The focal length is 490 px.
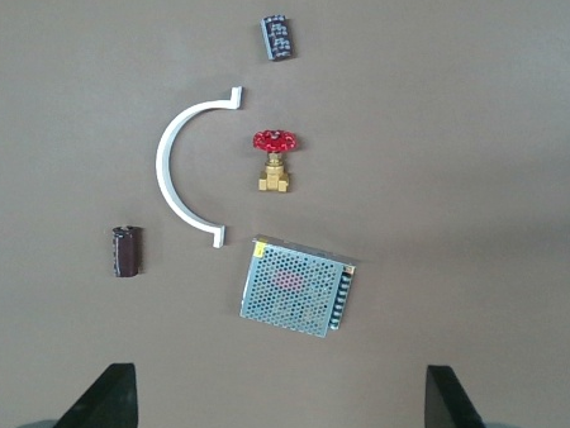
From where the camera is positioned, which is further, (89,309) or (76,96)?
(89,309)

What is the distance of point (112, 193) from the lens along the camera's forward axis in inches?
25.47

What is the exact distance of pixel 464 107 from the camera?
57.8 centimetres

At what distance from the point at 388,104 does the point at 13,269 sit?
1.777 ft

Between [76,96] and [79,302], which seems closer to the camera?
[76,96]

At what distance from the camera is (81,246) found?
2.180 ft

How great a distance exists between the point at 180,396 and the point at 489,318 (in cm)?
42.7

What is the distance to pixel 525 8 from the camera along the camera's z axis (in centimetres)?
55.1

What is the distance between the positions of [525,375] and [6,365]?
2.315 feet

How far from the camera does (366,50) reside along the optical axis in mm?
580

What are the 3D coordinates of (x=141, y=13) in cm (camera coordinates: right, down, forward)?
(-17.5, -24.6, 60.4)

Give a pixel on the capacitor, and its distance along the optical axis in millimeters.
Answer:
[127,250], 633 millimeters

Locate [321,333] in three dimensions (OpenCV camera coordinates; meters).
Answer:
(0.045, 0.149, 0.611)

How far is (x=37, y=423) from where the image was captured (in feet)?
2.345

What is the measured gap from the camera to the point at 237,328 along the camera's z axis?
658 mm

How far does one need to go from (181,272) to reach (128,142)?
7.13 inches

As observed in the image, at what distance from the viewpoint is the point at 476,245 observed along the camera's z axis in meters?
0.603
